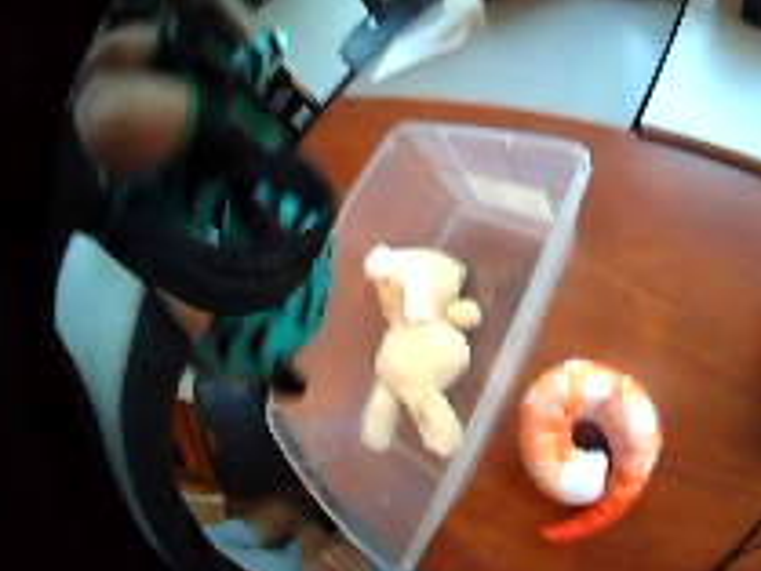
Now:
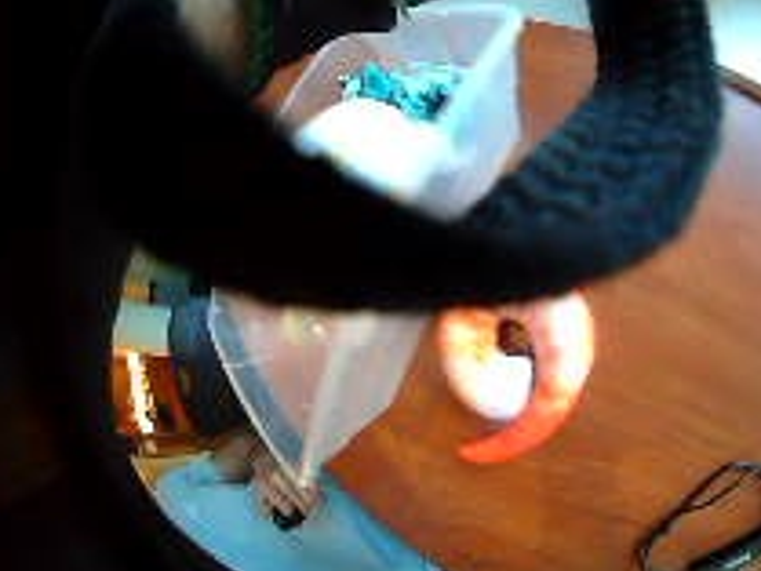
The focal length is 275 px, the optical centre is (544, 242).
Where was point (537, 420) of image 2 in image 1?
[615, 502]
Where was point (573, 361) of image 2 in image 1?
[646, 452]
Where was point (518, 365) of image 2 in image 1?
[595, 458]
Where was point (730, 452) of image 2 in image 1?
out of view
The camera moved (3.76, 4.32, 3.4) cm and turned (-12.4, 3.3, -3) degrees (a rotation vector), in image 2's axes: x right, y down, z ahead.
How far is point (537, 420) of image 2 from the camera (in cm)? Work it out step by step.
In image 1: (615, 502)
Lens distortion: too large to triangulate
Estimated depth ~ 15.9 cm
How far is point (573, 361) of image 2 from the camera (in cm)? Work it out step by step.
In image 1: (646, 452)
Lens distortion: too large to triangulate
Estimated depth ~ 16.4 cm
